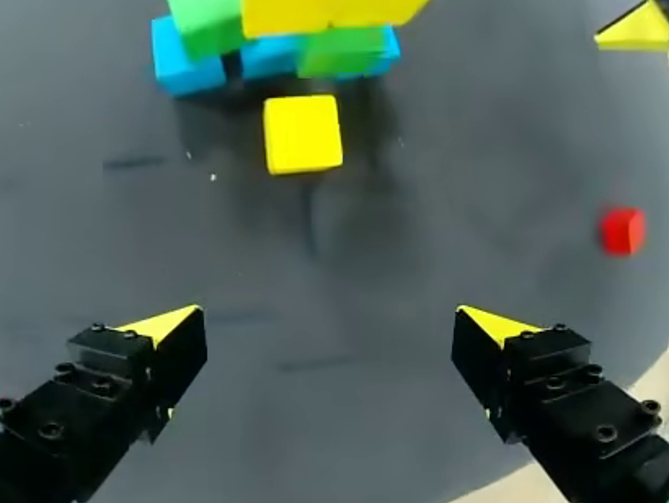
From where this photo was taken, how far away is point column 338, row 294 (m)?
0.179 meters
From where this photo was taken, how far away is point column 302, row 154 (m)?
0.137 meters
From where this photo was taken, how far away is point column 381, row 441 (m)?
0.200 meters
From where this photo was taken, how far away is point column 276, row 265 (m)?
0.170 meters
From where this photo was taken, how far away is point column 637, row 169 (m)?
0.229 meters
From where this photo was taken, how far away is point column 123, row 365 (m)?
0.063 meters
